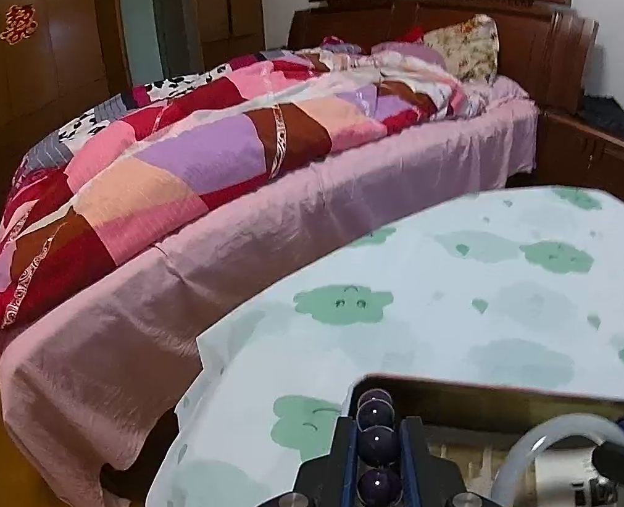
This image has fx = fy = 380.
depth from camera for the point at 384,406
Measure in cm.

Approximately 11.8 cm.

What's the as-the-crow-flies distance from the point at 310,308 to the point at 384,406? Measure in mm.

Approximately 138 mm.

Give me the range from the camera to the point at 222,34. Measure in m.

Approximately 2.817 m.

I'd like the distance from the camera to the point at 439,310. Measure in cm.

Approximately 24.2 cm.

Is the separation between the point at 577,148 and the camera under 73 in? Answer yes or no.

Yes.

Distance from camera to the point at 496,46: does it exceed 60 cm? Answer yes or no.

Yes.

